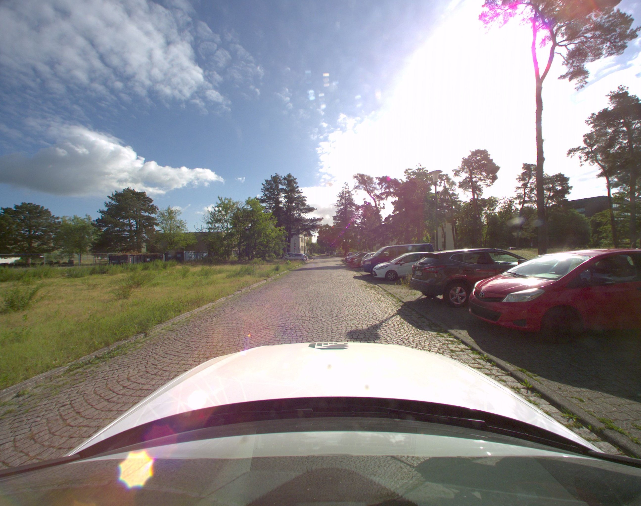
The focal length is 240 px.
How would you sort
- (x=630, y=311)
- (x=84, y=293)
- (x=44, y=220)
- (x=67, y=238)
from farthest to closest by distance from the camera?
(x=44, y=220), (x=67, y=238), (x=84, y=293), (x=630, y=311)

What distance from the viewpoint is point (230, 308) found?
7023mm

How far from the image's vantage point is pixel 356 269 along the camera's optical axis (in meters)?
21.4

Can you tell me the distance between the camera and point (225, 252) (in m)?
35.0

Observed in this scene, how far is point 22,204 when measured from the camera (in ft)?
209

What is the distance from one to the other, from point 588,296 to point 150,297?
39.8ft

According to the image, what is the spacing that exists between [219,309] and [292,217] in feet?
165

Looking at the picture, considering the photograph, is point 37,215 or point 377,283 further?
point 37,215

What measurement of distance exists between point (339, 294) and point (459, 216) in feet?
231

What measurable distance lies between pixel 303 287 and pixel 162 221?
64.3 metres

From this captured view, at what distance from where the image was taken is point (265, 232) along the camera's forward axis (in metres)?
36.8

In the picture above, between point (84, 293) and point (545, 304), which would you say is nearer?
point (545, 304)

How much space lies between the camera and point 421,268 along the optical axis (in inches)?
283

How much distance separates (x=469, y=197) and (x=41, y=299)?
2833 inches

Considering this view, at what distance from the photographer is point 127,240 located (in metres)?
55.3

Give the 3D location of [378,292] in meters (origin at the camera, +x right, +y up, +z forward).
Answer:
(2.12, -1.60, 9.51)

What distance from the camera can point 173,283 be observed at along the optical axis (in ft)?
40.1

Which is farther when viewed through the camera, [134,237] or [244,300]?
[134,237]

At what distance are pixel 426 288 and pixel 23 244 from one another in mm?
105702

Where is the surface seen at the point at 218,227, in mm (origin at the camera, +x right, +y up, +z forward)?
(-16032, 3545, 36085)

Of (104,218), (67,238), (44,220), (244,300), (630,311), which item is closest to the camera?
(630,311)

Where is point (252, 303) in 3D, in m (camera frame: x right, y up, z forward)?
(-2.31, -1.61, 7.61)

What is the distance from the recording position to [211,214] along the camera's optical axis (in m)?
35.7
